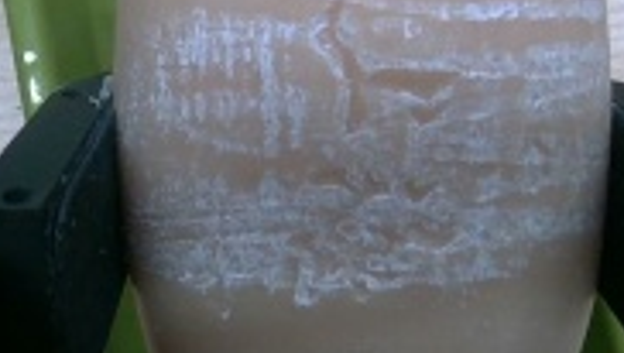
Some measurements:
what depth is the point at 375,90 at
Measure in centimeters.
I'd estimate 6.6cm.
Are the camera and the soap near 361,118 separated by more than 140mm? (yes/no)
No.
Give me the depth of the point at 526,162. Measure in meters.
I'd estimate 0.070m.
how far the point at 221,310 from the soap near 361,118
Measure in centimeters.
The distance is about 2.4cm.
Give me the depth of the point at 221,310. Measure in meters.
Approximately 0.073m.
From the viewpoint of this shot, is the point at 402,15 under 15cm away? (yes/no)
Yes.
